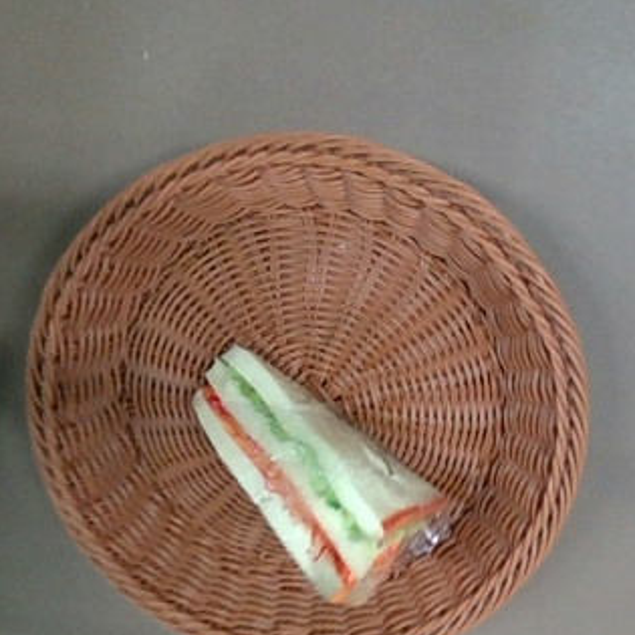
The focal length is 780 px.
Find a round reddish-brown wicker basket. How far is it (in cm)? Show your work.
Pixel: (492, 321)
Endpoints: (27, 400), (587, 400)
Apparent size = 587 − 27 = 560 px
Real size ≈ 29.3 cm
Distance from the camera = focal length × real size / apparent size = 780 × 29.3 / 560 = 40.8 cm
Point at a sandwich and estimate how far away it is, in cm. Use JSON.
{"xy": [311, 472], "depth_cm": 37.3}
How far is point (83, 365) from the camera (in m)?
0.43
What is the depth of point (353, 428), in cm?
42.9
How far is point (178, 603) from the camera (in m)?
0.46
